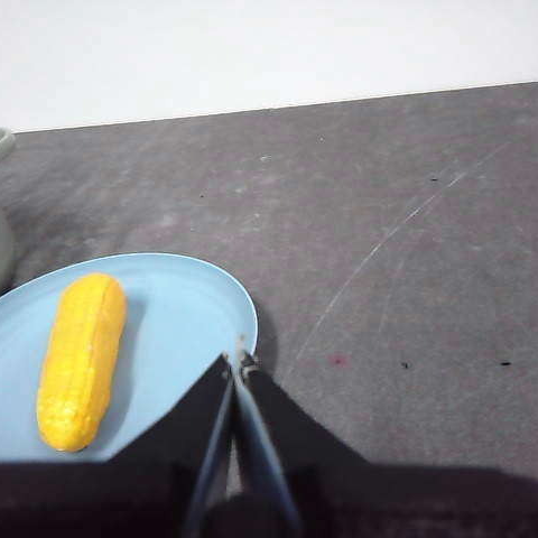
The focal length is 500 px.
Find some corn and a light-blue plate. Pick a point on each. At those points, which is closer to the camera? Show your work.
Corn: pixel (81, 358), depth ~ 27.4 cm
Light-blue plate: pixel (189, 311), depth ~ 35.3 cm
Comparison: 27.4 < 35.3
Closer to the camera: corn
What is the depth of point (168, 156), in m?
0.642
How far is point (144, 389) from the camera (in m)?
0.295
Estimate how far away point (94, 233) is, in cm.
48.5
